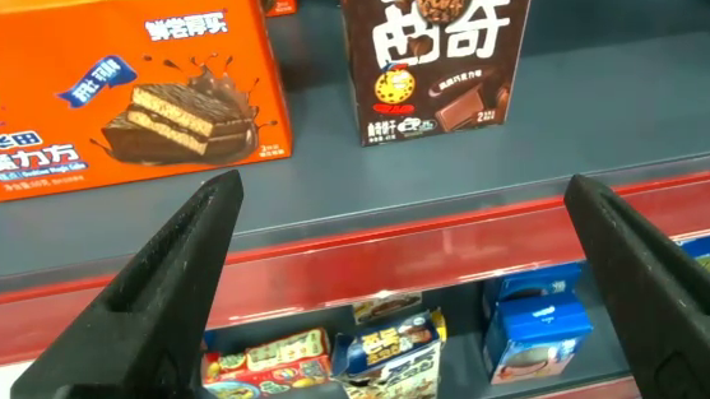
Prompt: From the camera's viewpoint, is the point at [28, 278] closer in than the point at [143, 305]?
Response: No

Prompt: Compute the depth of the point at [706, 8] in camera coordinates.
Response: 334 mm

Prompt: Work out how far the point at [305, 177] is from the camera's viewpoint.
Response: 243 mm

